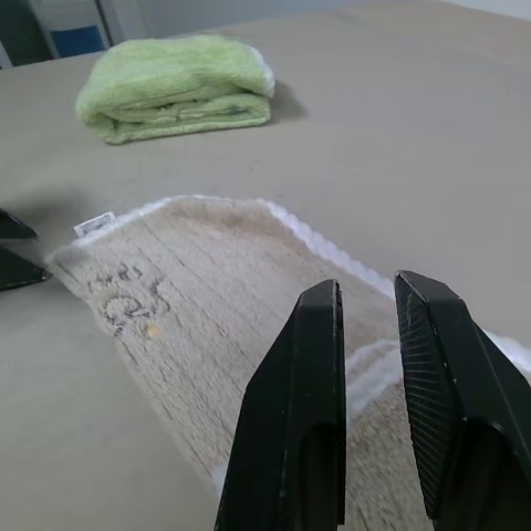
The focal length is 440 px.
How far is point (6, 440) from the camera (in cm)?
15.6
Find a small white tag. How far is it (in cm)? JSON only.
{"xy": [91, 226], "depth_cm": 24.5}
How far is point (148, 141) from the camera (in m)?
0.339
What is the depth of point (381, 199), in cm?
25.7
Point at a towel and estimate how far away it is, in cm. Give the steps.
Position in the image: (149, 89)
Edges: (78, 98), (271, 72)
Span in pixels = sqrt((271 - 78)^2 + (98 - 72)^2) = 195 px
True span: about 14.4 cm
Distance from the camera = focal length * true span / span in pixels = 440 * 14.4 / 195 = 32.5 cm
